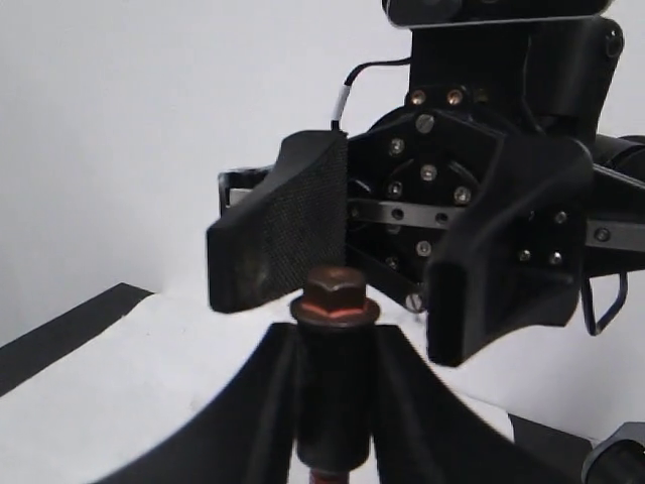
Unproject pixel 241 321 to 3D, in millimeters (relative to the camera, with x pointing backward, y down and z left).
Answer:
(-826, 167, 136)

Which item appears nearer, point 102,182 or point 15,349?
point 15,349

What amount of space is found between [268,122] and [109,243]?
35.7 cm

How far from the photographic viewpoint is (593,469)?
17.69 inches

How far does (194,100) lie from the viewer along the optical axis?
69.2 centimetres

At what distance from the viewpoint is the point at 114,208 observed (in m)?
0.792

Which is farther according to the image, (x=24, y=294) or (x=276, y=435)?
(x=24, y=294)

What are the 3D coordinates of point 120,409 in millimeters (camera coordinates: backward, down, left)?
(-575, 217, 232)

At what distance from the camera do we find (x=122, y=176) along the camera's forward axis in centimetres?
76.8

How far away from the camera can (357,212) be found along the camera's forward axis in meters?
0.181

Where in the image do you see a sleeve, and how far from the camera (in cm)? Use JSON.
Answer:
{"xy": [333, 387], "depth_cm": 10.3}

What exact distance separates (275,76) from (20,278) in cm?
61.0

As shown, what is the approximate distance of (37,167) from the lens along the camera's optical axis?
0.802 meters

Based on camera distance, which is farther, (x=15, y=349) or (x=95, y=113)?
(x=95, y=113)

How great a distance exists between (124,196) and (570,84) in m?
0.713

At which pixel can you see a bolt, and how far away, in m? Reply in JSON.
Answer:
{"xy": [335, 298], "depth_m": 0.104}

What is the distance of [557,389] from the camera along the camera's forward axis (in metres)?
0.721

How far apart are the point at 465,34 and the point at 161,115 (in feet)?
1.989

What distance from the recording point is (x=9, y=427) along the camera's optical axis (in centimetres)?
51.8
